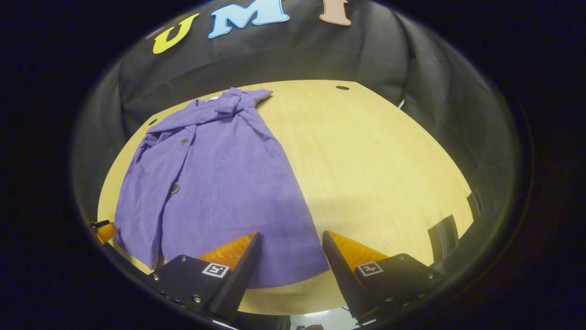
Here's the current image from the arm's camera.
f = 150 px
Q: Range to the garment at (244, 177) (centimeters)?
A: 18.1 cm.
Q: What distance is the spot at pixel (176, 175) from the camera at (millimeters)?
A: 175 mm.
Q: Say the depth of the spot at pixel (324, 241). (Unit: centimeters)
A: 12.5 cm.
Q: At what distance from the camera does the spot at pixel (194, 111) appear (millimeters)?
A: 275 mm.
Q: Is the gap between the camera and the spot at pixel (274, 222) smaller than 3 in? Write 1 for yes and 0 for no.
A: 0
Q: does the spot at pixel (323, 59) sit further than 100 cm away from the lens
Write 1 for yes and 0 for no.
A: 0
